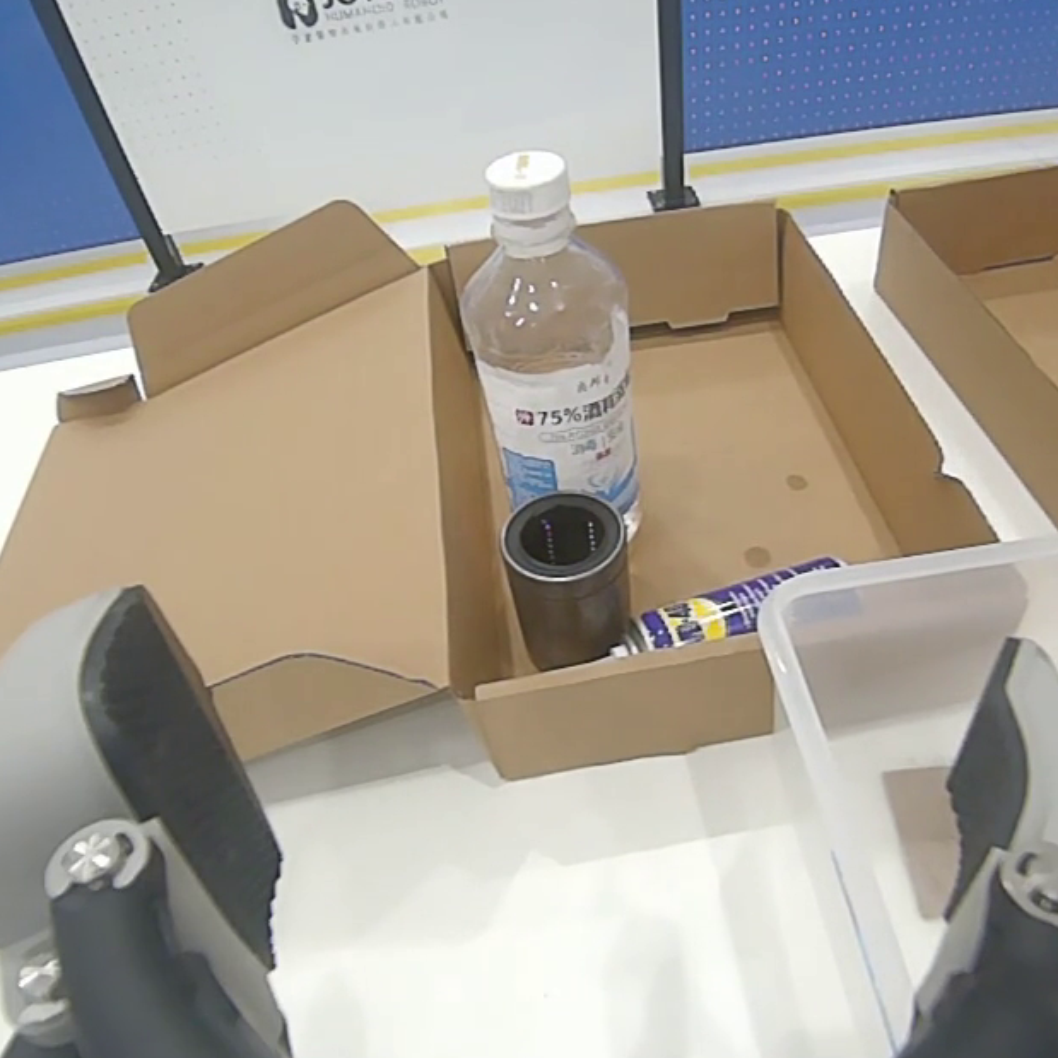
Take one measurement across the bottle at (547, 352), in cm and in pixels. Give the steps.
Physical size ≈ 13.4 cm
Edge pixels: (526, 150), (562, 492)
Apparent size = √((562 - 526)² + (492 - 150)²) = 344 px
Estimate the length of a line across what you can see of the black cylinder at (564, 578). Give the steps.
Physical size ≈ 4.8 cm
Edge pixels: (509, 589), (629, 567)
Apparent size = √((629 - 509)² + (589 - 567)²) = 122 px
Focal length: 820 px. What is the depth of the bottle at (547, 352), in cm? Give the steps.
Depth = focal length · physical size / apparent size = 820 · 13.4 / 344 = 31.9 cm
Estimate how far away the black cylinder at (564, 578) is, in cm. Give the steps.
Depth = focal length · physical size / apparent size = 820 · 4.8 / 122 = 32.3 cm
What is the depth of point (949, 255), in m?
0.526
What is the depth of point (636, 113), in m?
2.216
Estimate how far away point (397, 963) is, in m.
0.300
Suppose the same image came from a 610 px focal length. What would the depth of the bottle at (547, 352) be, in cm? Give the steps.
Depth = focal length · physical size / apparent size = 610 · 13.4 / 344 = 23.8 cm
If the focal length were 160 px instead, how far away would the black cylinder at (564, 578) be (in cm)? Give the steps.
Depth = focal length · physical size / apparent size = 160 · 4.8 / 122 = 6.3 cm
